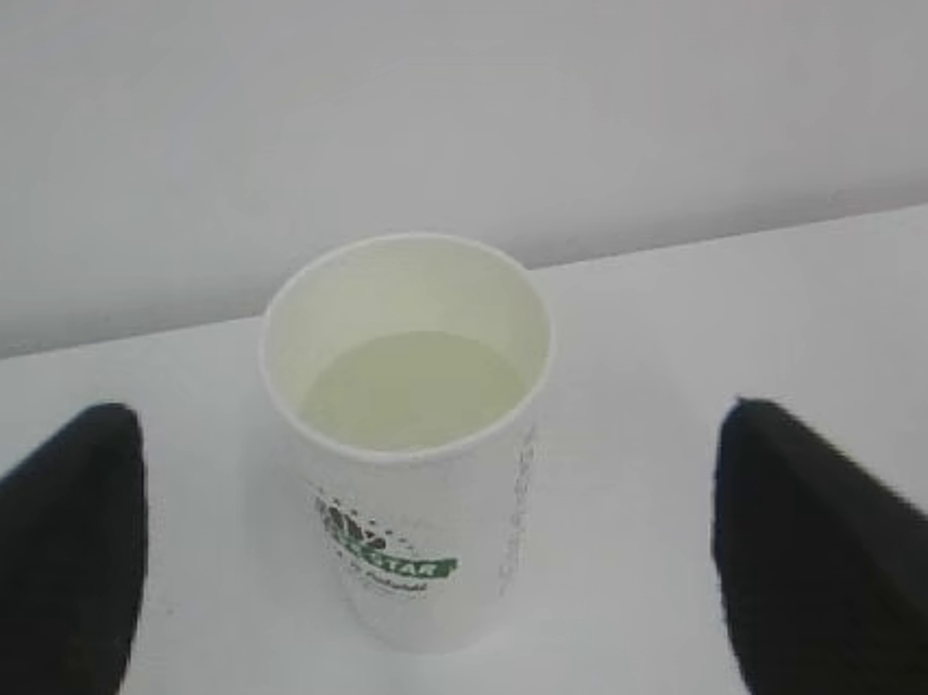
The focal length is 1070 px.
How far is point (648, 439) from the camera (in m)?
0.406
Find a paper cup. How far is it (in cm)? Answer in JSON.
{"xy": [421, 523], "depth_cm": 28.9}
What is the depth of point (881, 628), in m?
0.081
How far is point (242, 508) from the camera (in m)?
0.396
